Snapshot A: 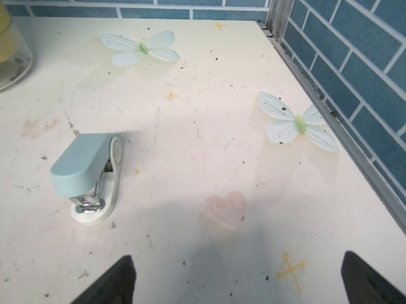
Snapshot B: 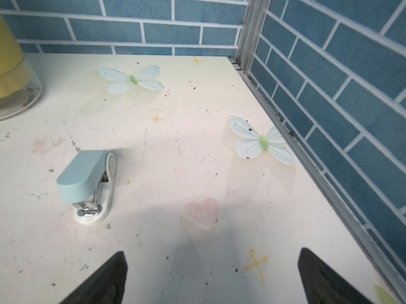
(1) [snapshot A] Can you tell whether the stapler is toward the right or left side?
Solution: left
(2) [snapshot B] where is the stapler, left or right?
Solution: left
